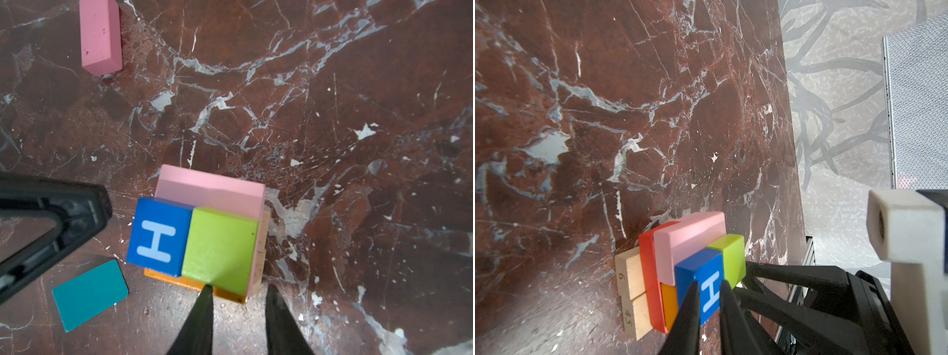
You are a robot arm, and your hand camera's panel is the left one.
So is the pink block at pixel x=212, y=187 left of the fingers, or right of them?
Should be left.
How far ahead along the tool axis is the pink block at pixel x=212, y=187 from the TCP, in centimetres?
I'd say 3 centimetres.
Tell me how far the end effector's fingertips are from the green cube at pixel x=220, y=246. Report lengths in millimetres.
The green cube at pixel x=220, y=246 is 24 millimetres away.
